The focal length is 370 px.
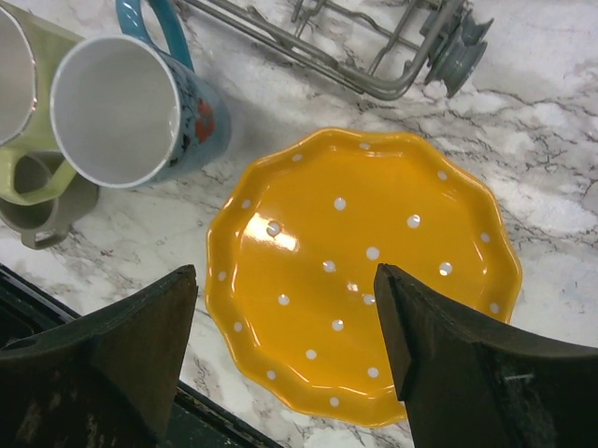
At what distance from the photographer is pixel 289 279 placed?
25.2 cm

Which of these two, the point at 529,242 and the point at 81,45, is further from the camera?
the point at 529,242

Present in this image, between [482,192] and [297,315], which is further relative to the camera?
[297,315]

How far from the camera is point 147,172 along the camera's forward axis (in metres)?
0.25

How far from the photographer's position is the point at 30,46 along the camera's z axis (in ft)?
0.63

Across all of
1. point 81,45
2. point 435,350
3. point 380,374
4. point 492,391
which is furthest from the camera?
point 380,374

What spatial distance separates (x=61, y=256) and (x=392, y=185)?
12.61 inches

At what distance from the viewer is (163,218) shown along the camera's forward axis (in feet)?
1.05

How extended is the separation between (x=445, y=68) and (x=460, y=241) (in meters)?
0.10

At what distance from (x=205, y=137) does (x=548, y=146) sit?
0.23 meters

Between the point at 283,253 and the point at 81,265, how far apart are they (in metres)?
0.22

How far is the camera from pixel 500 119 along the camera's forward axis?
0.820 feet

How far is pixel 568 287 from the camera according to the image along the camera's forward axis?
260 mm

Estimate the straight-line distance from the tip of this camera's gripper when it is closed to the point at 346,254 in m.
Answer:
0.10

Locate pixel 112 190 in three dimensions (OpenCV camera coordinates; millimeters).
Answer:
(-170, -32, 327)

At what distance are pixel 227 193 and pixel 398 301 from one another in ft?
0.68

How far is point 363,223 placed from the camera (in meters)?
0.23

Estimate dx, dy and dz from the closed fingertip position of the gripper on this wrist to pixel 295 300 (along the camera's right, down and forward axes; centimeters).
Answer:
(0.2, 3.1, 10.4)

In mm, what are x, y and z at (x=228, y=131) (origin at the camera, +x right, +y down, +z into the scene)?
(-55, -72, 275)

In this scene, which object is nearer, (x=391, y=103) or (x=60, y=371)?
(x=60, y=371)

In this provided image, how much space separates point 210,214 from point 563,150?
26.6cm

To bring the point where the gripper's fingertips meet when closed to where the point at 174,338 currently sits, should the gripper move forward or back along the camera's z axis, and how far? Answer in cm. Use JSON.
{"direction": "back", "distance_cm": 2.6}

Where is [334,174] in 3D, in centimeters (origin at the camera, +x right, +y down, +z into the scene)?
(2.1, -3.3, 23.1)

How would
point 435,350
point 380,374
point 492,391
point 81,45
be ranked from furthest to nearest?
point 380,374
point 81,45
point 435,350
point 492,391

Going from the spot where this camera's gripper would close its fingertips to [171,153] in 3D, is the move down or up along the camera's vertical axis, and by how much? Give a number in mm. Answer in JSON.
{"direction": "up", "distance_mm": 59}

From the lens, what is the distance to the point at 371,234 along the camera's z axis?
9.23 inches

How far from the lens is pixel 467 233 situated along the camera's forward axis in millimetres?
220
